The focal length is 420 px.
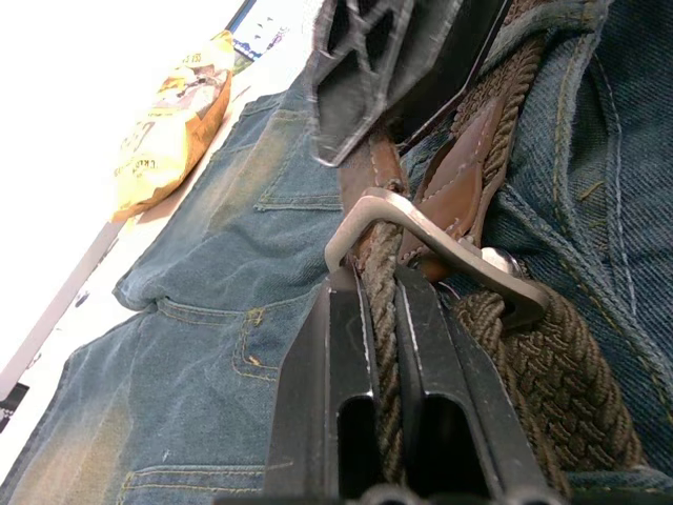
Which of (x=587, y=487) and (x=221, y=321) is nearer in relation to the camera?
(x=587, y=487)

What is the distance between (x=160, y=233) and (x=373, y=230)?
15.46 inches

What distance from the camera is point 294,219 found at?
249mm

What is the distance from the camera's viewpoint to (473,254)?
8.8cm

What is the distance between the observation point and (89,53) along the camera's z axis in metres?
0.70

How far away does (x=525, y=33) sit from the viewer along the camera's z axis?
11.7 cm

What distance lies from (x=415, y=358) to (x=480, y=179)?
0.201 feet

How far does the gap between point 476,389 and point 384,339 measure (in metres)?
0.02

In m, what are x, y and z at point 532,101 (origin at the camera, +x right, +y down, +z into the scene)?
(0.054, -0.041, 0.112)

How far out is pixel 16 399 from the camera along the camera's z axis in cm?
56.6

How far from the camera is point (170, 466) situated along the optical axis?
19.2cm

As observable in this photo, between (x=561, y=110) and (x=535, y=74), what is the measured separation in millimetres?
16

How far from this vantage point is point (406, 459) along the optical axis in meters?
0.06

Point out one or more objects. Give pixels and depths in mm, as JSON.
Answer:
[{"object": "buckle", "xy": [421, 237], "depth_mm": 81}, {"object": "belt", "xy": [547, 368], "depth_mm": 81}]

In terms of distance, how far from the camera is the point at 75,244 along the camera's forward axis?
635 millimetres

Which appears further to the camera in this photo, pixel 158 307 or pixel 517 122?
pixel 158 307

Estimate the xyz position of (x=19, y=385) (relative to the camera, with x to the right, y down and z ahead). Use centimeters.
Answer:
(-44.1, 18.8, 56.9)

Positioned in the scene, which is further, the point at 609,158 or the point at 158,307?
the point at 158,307
